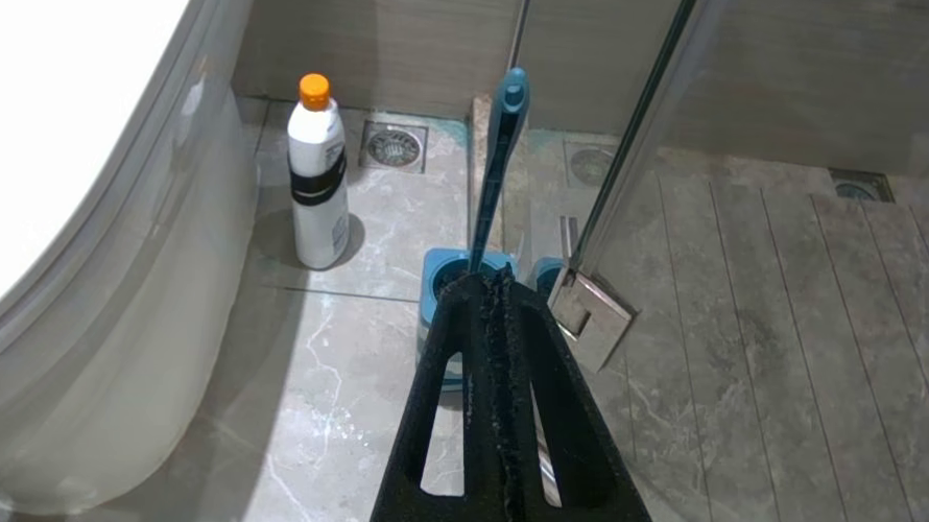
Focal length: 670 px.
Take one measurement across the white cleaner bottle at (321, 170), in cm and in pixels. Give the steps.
Physical size ≈ 6.7 cm
Edges: (290, 172), (345, 169)
Apparent size = √((345 - 290)² + (172 - 169)²) = 55 px
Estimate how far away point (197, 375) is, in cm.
80.2
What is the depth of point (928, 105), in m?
0.303
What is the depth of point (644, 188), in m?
0.439
